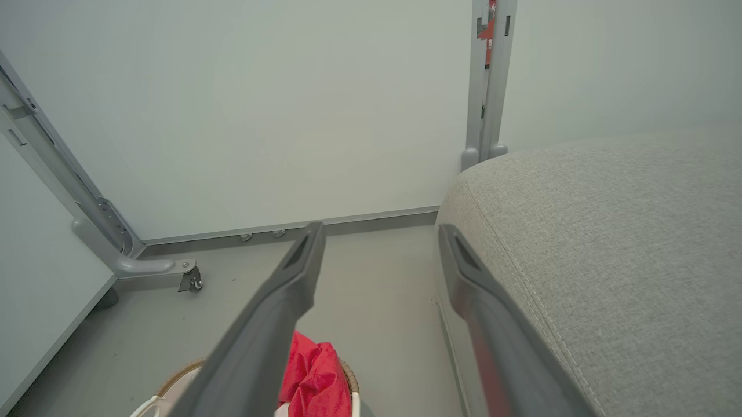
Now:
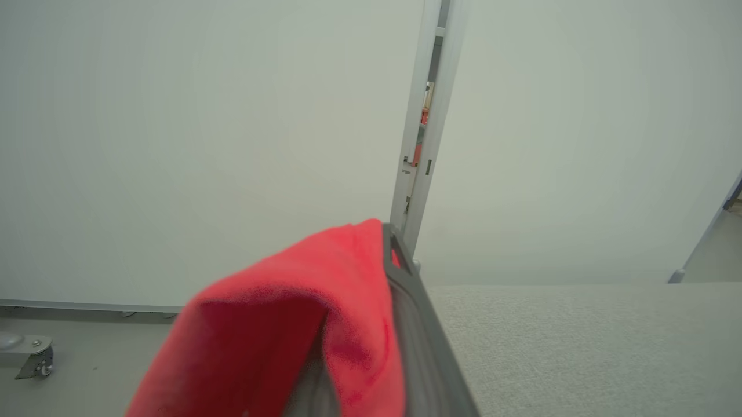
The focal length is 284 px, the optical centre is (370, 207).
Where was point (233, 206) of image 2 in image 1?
[310, 117]
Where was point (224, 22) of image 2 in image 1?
out of view
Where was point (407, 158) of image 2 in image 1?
[480, 20]
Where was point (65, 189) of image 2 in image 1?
[169, 133]
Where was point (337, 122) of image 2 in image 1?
out of view
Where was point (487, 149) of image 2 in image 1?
out of view
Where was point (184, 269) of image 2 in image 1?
[282, 188]
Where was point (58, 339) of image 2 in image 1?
[201, 262]
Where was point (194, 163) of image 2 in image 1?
[266, 80]
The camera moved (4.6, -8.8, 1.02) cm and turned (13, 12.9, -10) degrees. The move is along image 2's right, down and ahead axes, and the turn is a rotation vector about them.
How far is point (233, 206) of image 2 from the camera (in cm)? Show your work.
In image 1: (310, 117)
Lens distortion: small
Corrected for the turn = (310, 117) rotated by (-13, -12.9, 10) degrees = (256, 166)
Parallax in y = 166 - 206 = -40 px
Pixels from centre = 166 - 207 = -41 px
Depth = (focal length * move down - pixels from centre * move ahead) / parallax = (284 * (-8.8) - (-41) * 1.02) / (-40) = (-2499.2 - (-41.82)) / (-40) = -2457.38 / (-40) = 61.4 cm
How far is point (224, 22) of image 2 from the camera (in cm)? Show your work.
In image 1: out of view, so can't triangulate
Estimated depth ~ 48.3 cm
